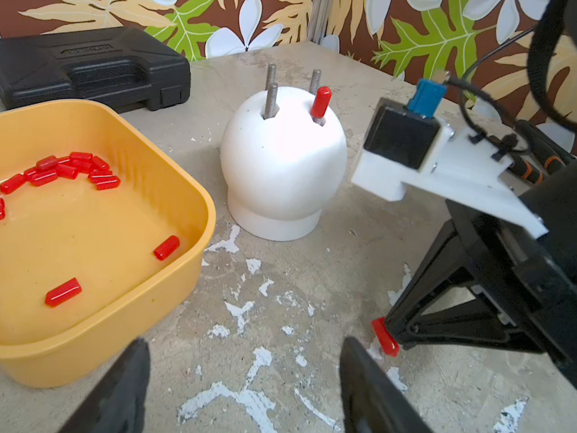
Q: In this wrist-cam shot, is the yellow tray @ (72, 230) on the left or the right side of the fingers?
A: left
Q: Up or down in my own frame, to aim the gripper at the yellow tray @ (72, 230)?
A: down
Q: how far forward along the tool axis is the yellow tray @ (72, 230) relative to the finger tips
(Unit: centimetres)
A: 17.8 cm
